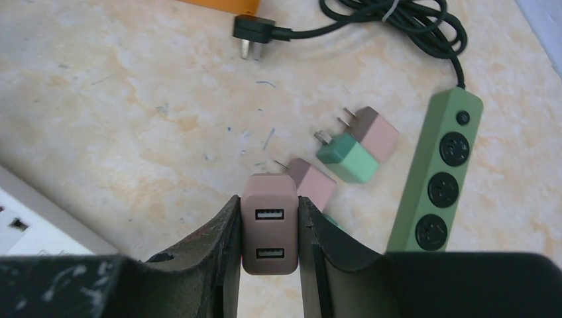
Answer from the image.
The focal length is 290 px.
**I'd like the distance from the camera to the point at (327, 36). I need it in millimeters.**
About 302 mm from the camera.

**In the actual world, the pinkish-brown USB plug at (270, 226) is how far from the point at (248, 185) (millimeters)?**
I get 21 mm.

**Is the pinkish-brown USB plug at (270, 226) nearer than 50 mm to the camera or not? Write 1 for yes and 0 for no.**
0

